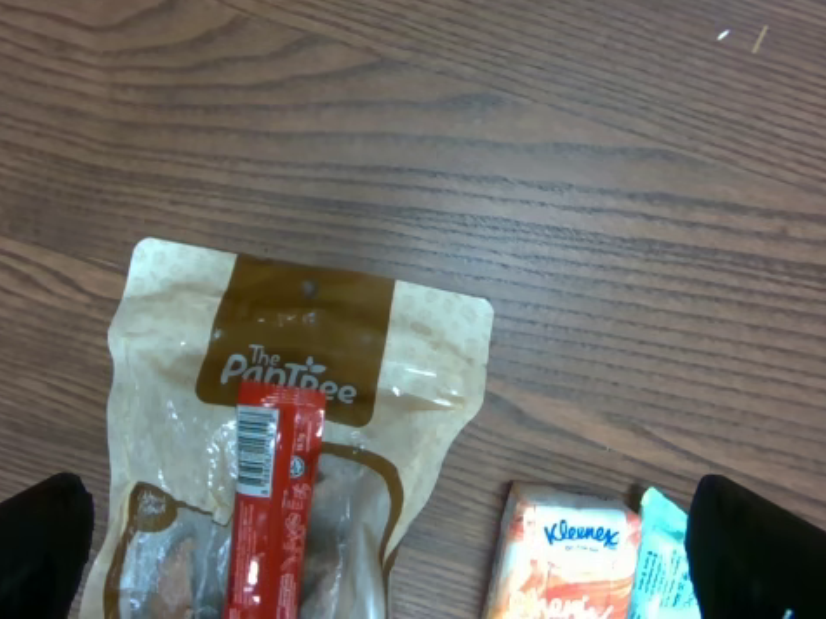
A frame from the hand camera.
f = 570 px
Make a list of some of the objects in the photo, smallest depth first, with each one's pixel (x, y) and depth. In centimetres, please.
1. red stick packet: [279, 428], 21.1 cm
2. orange Kleenex tissue pack: [562, 553], 22.3 cm
3. clear plastic pouch: [399, 366], 22.7 cm

